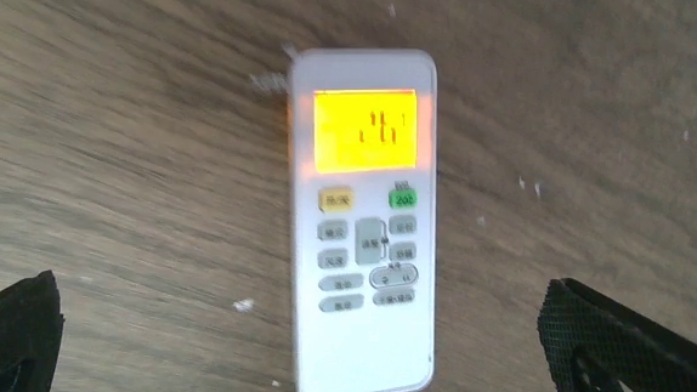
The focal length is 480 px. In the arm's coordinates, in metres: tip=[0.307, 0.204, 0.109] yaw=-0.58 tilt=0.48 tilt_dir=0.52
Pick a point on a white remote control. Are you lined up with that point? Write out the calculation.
White remote control: at (363, 106)
Spot straight below the gripper: (262, 224)
Error right in the image: about 0.034 m
Error up in the image: about 0.045 m
Image right, in the arm's axes = (cos(yaw), sin(yaw)) = (cos(-0.58), sin(-0.58)) = (0.836, -0.548)
Image up, in the arm's axes = (-sin(yaw), cos(yaw)) = (0.548, 0.836)
Move = error right * image right + error up * image up = 0.034 * (0.836, -0.548) + 0.045 * (0.548, 0.836) = (0.053, 0.019) m
Target = tip + move = (0.307, 0.204) + (0.053, 0.019) = (0.360, 0.223) m
Length of the move = sqrt(0.053^2 + 0.019^2) = 0.056 m
Lined up (within 0.02 m)? 0.056 >= 0.02, so no
